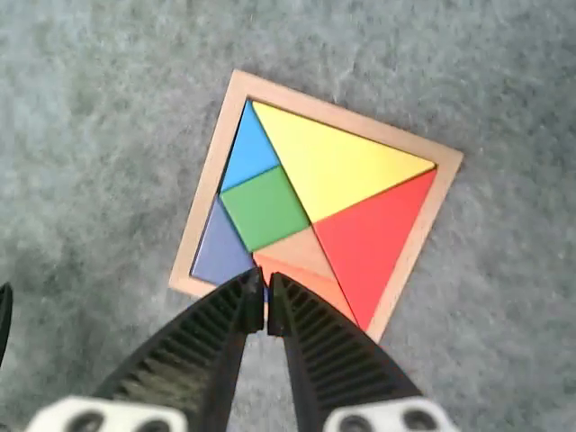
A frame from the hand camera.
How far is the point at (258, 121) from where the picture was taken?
21.4 cm.
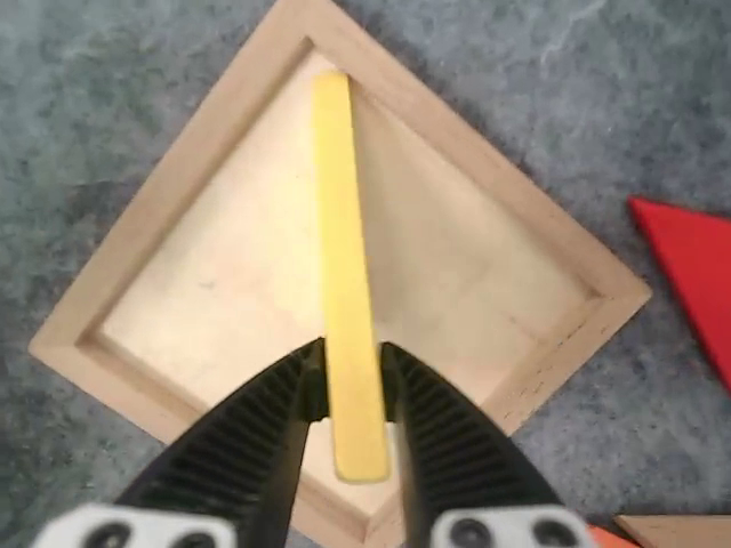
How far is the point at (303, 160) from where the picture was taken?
14.0 cm.
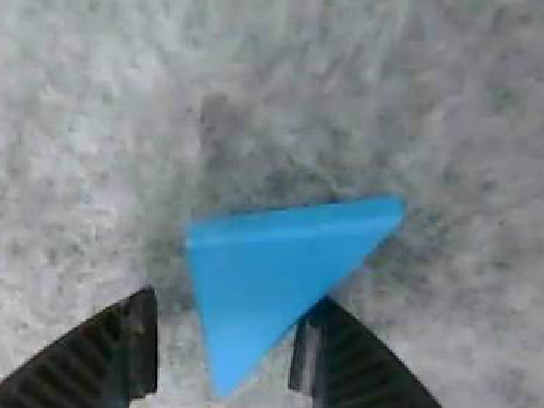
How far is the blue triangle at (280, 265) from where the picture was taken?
11.1 cm.
